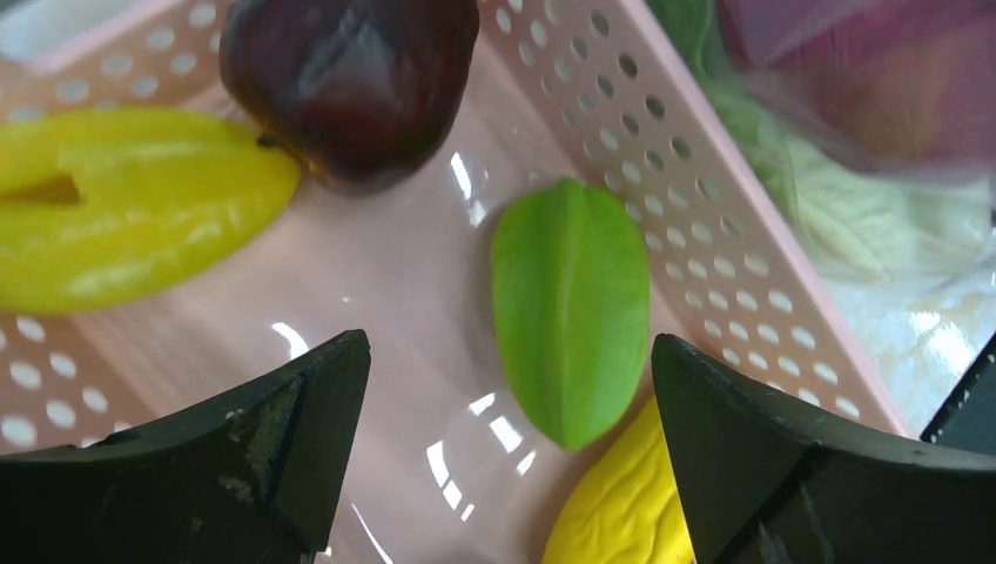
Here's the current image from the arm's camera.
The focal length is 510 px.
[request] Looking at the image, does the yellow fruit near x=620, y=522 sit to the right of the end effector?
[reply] Yes
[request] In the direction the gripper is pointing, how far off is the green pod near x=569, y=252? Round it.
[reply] Around 3cm to go.
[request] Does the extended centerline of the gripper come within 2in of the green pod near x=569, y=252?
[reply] Yes
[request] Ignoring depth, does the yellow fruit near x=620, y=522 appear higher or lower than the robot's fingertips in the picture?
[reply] The yellow fruit near x=620, y=522 is lower in the picture.
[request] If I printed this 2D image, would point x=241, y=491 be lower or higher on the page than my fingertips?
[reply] Point x=241, y=491 is lower in the 2D image.
